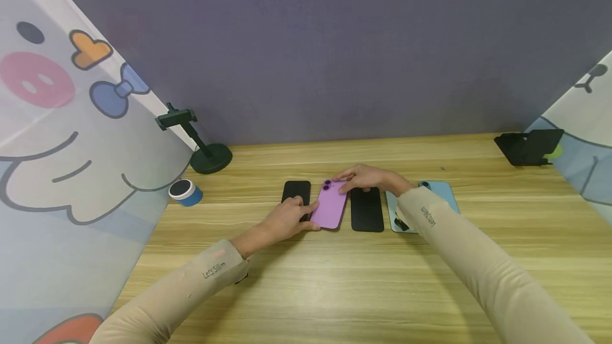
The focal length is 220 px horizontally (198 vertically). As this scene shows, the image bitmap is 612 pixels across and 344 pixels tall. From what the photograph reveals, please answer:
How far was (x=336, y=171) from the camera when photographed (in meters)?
0.594

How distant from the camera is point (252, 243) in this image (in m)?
0.384

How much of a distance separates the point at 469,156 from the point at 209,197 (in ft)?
2.335

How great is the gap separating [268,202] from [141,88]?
423 millimetres

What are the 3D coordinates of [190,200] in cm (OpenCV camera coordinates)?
(-31.0, 8.4, 56.9)

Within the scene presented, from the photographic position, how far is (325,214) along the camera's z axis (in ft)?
1.641

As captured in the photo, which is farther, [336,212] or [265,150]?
[265,150]

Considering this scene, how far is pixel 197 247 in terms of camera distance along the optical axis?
49.6cm

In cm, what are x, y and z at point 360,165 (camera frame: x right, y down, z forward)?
(12.4, -1.8, 50.6)

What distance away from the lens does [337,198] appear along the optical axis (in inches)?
20.65

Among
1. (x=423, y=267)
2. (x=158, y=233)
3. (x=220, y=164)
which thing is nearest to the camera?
(x=423, y=267)

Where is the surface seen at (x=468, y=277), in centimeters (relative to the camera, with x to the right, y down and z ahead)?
(22.1, 16.2, 29.7)

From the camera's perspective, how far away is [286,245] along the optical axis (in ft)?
1.564

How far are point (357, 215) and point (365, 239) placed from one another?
0.202ft

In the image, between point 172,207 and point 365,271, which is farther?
point 172,207

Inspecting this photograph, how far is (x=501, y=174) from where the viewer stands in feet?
1.766

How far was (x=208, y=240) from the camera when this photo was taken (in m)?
0.507

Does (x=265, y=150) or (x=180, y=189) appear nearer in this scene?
(x=180, y=189)

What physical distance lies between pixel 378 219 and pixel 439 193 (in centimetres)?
16.7

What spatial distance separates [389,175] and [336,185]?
15.4cm

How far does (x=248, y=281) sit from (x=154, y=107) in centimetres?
51.0

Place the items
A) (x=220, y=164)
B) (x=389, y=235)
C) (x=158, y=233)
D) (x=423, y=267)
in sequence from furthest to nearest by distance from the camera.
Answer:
(x=220, y=164), (x=158, y=233), (x=389, y=235), (x=423, y=267)

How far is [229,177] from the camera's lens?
0.633 meters
